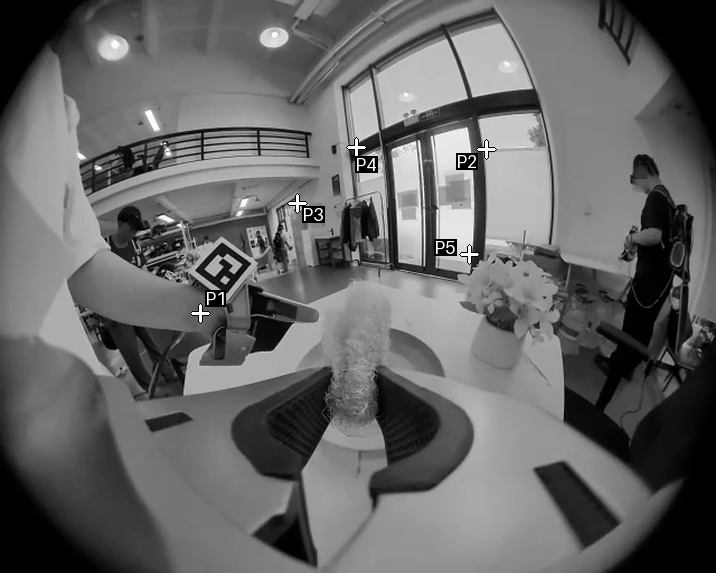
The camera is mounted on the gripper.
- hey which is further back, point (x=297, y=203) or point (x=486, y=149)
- The farther one is point (x=297, y=203).
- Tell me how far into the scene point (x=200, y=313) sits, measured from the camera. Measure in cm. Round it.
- Around 17 cm.
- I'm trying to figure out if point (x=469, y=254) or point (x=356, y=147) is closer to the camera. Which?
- Should be point (x=469, y=254).
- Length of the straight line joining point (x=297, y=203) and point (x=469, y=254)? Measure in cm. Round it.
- Approximately 505 cm.
